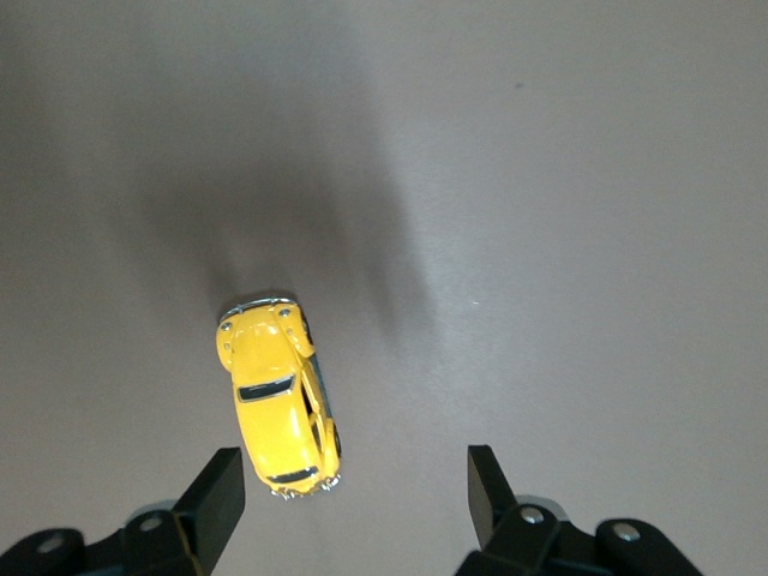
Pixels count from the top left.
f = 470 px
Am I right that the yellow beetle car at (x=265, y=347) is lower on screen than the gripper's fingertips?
no
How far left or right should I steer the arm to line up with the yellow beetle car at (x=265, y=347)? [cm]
4.9 cm left
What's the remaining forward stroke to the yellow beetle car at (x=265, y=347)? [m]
0.071 m
